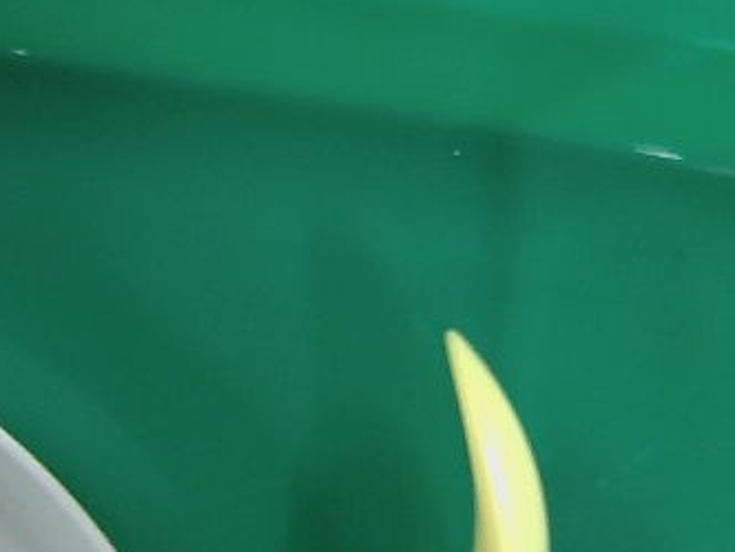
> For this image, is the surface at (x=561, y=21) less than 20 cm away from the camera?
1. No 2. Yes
2. Yes
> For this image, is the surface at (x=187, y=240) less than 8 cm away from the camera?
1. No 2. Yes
1. No
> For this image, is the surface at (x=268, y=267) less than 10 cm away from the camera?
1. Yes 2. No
2. No
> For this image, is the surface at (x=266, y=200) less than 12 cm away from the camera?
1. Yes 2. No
2. No
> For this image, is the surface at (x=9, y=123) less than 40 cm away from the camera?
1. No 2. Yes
2. Yes
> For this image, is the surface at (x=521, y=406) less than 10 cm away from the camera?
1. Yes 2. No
2. No
